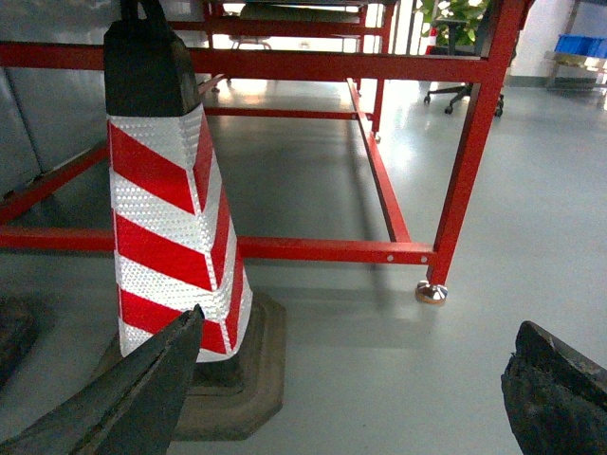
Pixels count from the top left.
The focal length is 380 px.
point (185, 47) z distance from camera	50.7 cm
range to point (143, 363)	7.8 cm
point (496, 46) vs point (534, 361) closest	point (534, 361)
measured depth of point (394, 237)	94.7 cm
point (394, 237)–point (185, 47) distance	63.4 cm
sensor-to-point (408, 309) distance	92.4 cm
